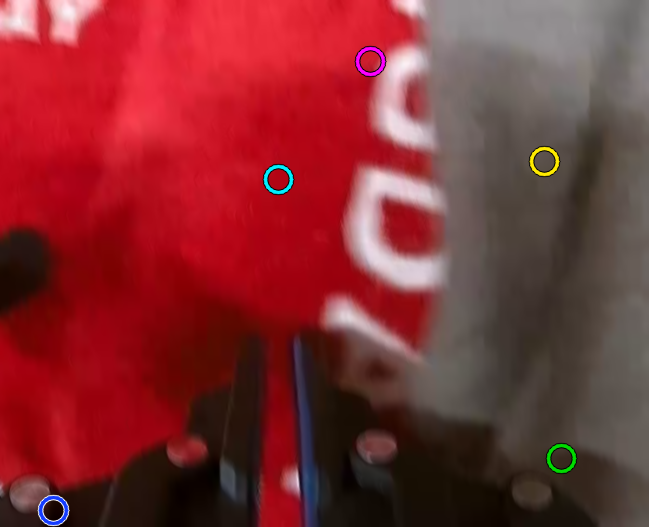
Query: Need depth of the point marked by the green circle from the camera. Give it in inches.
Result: 4.0 inches
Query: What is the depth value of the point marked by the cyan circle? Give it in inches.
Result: 5.7 inches
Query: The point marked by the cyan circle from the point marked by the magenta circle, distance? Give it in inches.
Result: 1.7 inches
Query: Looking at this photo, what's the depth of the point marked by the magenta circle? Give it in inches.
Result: 5.1 inches
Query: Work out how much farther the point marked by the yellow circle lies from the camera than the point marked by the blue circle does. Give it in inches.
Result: 1.5 inches
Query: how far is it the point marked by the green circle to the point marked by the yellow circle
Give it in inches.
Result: 2.6 inches
